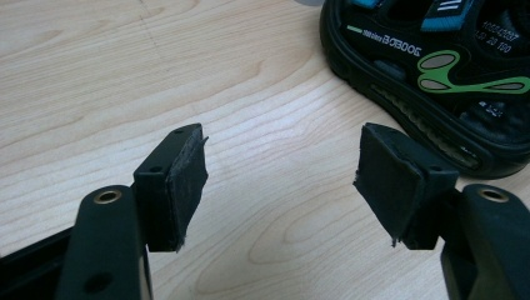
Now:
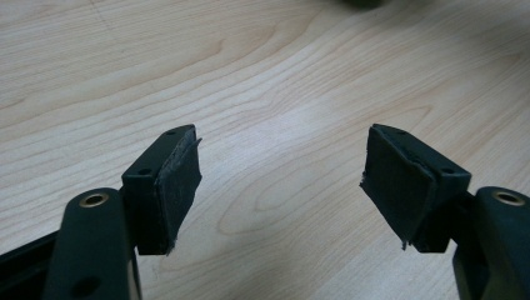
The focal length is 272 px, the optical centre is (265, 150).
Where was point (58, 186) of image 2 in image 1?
hidden
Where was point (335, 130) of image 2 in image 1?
hidden
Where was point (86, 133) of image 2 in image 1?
[135, 153]
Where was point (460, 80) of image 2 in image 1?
hidden
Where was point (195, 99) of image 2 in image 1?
[233, 124]
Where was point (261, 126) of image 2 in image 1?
[294, 156]
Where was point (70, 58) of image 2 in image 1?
[121, 76]
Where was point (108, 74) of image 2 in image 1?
[154, 94]
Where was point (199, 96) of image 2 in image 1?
[236, 121]
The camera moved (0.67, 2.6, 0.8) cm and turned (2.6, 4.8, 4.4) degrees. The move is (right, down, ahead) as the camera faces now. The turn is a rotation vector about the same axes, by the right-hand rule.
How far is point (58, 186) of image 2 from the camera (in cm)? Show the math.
In image 1: hidden, so can't triangulate
Estimated depth ≈ 13.3 cm
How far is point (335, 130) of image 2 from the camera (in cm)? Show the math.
In image 1: hidden, so can't triangulate
Estimated depth ≈ 17.6 cm
